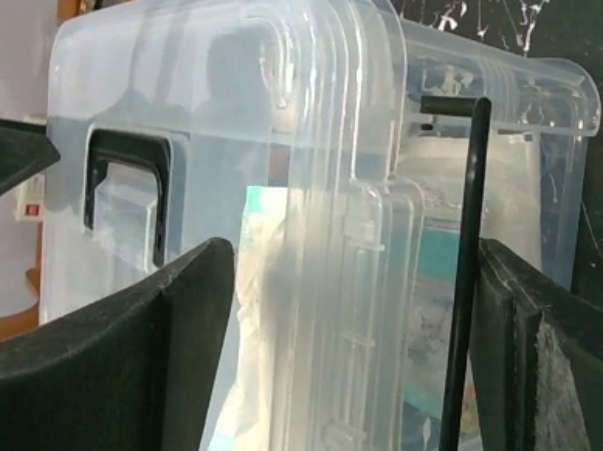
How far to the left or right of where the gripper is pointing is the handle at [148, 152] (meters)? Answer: 0.065 m to the left
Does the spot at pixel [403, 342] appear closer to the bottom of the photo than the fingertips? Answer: yes
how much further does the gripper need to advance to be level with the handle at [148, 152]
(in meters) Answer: 0.049 m
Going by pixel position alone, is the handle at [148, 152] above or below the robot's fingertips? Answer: above
